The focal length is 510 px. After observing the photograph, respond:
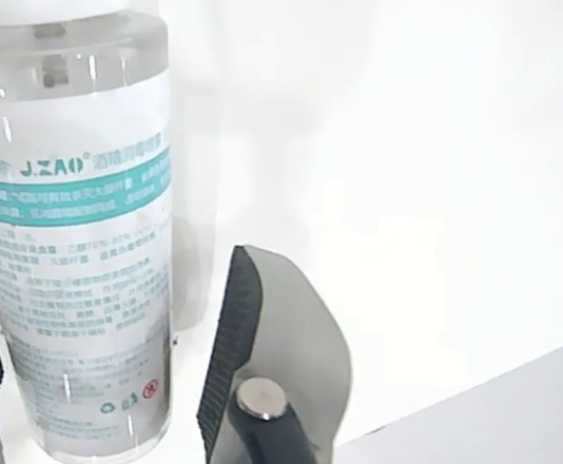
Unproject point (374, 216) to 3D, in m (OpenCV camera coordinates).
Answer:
(0.025, -0.003, 0.155)

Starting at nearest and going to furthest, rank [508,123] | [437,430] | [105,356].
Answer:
[105,356] < [508,123] < [437,430]

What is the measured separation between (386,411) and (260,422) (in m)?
0.134

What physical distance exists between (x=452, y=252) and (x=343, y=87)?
0.067 meters

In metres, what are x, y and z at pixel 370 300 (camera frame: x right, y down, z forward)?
(0.027, 0.022, 0.171)

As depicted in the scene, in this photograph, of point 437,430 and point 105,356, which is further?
point 437,430

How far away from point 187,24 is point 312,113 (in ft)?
0.124

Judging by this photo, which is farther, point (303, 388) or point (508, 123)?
point (508, 123)

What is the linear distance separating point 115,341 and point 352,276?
86 millimetres

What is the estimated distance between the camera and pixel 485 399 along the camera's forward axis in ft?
4.307

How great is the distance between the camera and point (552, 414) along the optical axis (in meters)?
1.438

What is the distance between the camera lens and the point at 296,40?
0.122 m

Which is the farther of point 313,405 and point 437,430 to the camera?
point 437,430

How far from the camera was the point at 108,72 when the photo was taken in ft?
0.247

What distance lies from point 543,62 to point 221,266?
95mm

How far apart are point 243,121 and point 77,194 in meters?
0.055

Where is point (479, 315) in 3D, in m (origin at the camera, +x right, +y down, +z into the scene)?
(0.063, 0.029, 0.190)

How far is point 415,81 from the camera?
0.137 metres

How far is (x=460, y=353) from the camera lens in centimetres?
19.8

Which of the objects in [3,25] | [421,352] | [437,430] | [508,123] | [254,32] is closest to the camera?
[3,25]

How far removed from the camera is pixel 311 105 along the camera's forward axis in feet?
0.430

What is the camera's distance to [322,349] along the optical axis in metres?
0.098

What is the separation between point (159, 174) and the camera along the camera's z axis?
92 millimetres
